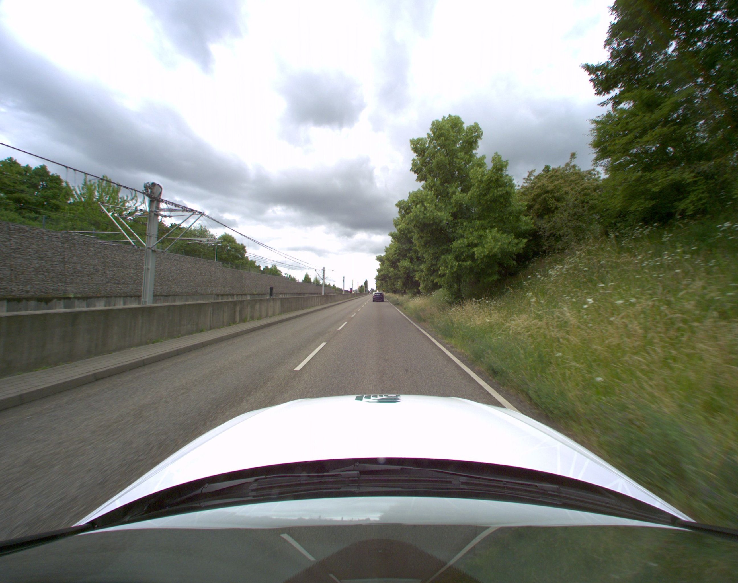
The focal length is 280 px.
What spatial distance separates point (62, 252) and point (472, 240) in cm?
1977

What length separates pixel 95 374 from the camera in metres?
4.98

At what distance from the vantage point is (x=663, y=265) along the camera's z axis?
6.30 metres

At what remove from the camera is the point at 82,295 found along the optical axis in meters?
14.6

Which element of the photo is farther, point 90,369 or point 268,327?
point 268,327

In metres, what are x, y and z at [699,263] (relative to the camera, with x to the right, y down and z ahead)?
(7.02, -0.56, 5.96)

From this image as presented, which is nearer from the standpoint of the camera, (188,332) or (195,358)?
(195,358)

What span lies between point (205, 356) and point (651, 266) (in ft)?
36.8

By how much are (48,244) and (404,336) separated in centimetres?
1738

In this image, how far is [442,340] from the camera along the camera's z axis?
8502 millimetres

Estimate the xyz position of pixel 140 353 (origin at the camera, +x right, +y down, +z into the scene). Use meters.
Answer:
(-5.44, 1.47, 6.43)

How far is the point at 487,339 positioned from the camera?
600 centimetres

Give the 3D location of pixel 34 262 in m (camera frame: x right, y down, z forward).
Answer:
(-15.48, -1.21, 12.60)

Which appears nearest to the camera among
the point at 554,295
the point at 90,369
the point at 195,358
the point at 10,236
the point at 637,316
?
the point at 637,316

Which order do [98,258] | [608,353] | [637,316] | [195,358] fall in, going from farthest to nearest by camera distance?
[98,258], [195,358], [637,316], [608,353]

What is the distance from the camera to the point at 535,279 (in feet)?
38.2

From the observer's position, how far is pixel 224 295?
27.0 meters

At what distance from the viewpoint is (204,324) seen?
9.69 m

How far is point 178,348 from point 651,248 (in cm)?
1289

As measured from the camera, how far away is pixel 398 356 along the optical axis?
21.5ft

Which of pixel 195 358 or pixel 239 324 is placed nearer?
pixel 195 358

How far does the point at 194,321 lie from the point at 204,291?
18108 millimetres

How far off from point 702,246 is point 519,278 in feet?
24.4
